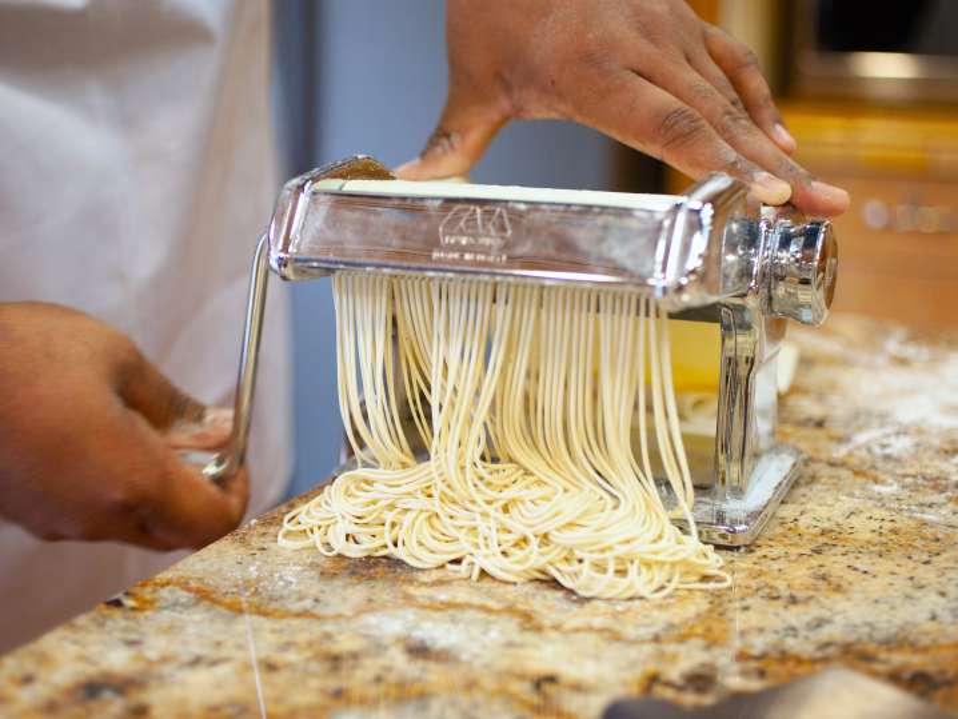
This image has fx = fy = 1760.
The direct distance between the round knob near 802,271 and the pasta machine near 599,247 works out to 9.2 cm.
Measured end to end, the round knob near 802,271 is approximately 3.8 cm.
